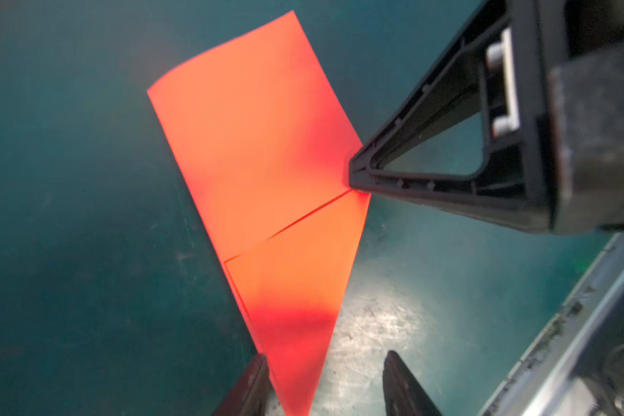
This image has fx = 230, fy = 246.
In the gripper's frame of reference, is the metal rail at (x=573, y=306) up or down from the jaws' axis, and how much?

The gripper should go 55 mm down.

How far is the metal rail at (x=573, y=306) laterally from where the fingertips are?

Close to 195 mm to the right.

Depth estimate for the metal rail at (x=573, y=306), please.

182 mm.

